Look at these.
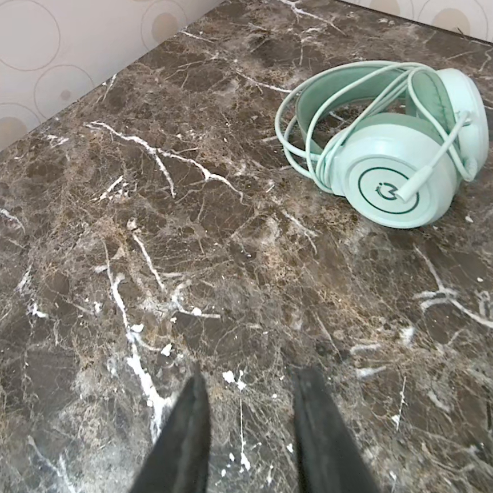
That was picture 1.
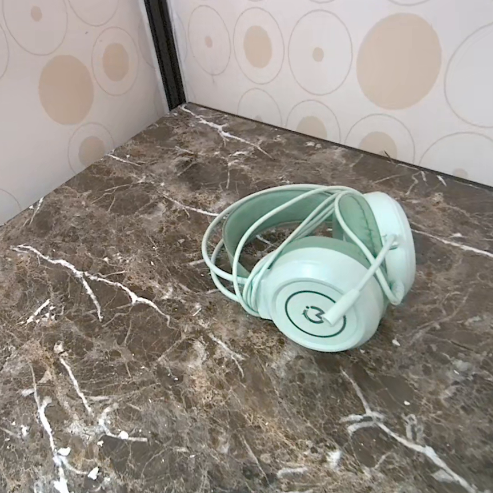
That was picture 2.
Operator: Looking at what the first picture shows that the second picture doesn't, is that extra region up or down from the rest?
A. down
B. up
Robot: A
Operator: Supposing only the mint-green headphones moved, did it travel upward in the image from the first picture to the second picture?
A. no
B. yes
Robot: A
